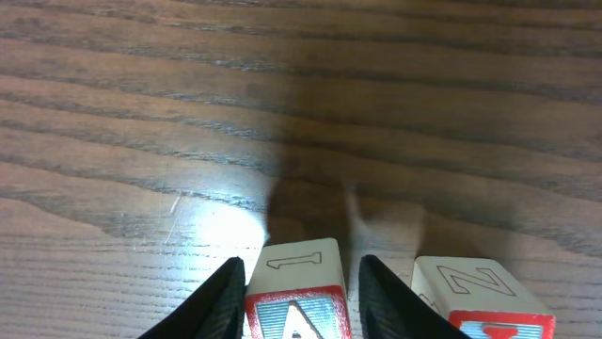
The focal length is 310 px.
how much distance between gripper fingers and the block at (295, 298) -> about 0.4 inches
